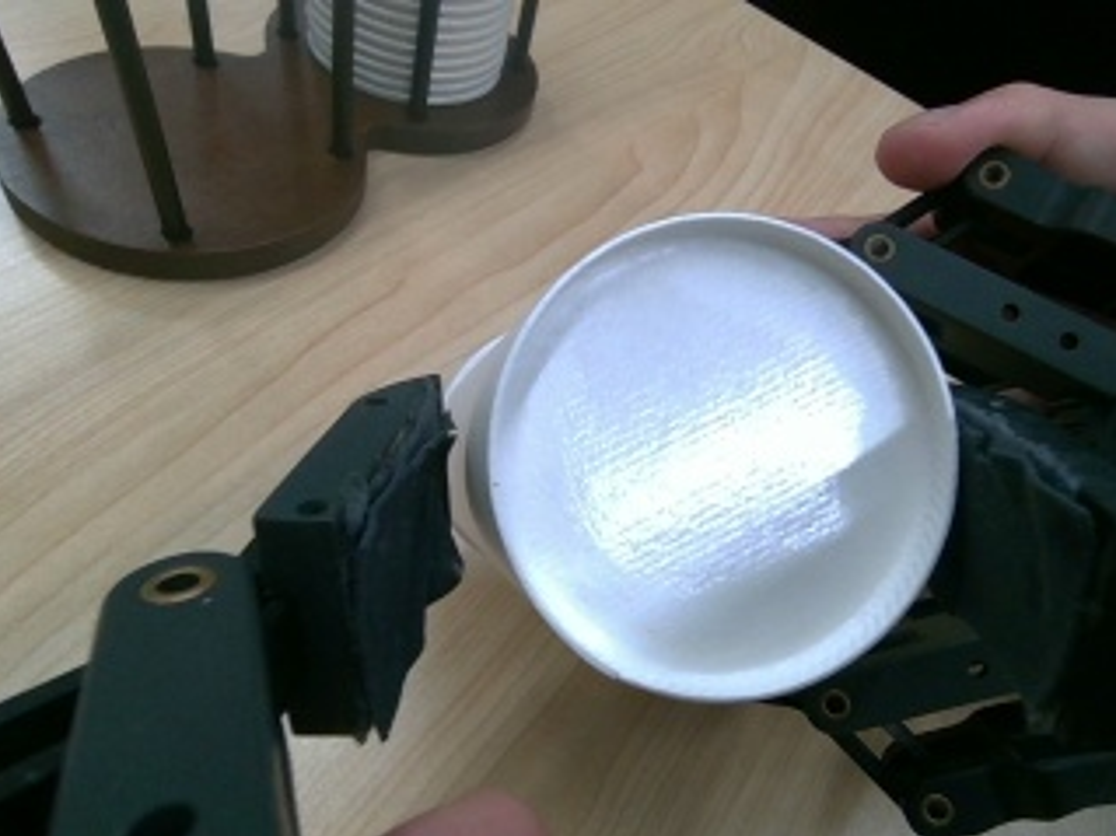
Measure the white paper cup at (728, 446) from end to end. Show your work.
Physical size ≈ 5.8 cm
Edges: (549, 626), (888, 287)
Size in the image = √((888 − 549)² + (626 − 287)²) = 479 px
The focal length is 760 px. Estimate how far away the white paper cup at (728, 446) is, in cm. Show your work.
Distance from the camera = focal length × physical size / size in the image = 760 × 5.8 / 479 = 9.2 cm
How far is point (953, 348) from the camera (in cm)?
13.3
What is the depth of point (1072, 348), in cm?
12.5
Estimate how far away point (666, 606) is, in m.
0.090
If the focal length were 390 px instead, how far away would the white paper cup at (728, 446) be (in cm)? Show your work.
Distance from the camera = focal length × physical size / size in the image = 390 × 5.8 / 479 = 4.7 cm
